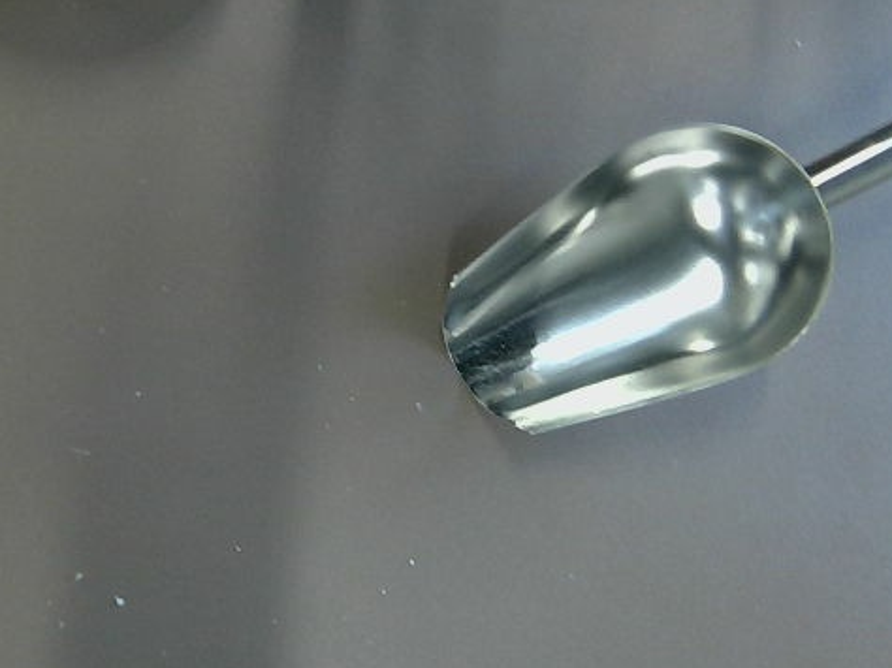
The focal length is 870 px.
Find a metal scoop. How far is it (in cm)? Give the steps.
Position in the image: (674, 268)
Edge pixels: (688, 129), (756, 368)
Size in the image = √((756 - 688)² + (368 - 129)²) = 248 px
Physical size ≈ 9.5 cm
Distance = focal length × physical size / size in the image = 870 × 9.5 / 248 = 33.3 cm
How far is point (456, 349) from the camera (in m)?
0.357
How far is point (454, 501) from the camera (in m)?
0.358
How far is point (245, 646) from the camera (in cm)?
35.1
